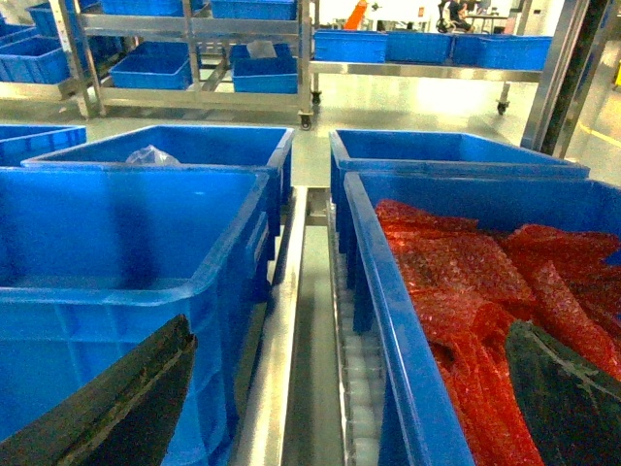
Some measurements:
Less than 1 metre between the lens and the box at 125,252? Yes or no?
Yes.
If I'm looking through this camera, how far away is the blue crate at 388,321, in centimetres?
Approximately 19.7 centimetres.
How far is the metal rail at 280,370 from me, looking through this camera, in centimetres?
Approximately 39.3 centimetres.
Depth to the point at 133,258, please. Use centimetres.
Approximately 54.3 centimetres.
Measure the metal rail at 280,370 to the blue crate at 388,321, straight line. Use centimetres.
Approximately 22.7 centimetres.
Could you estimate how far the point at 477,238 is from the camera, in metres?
Approximately 0.464 metres.
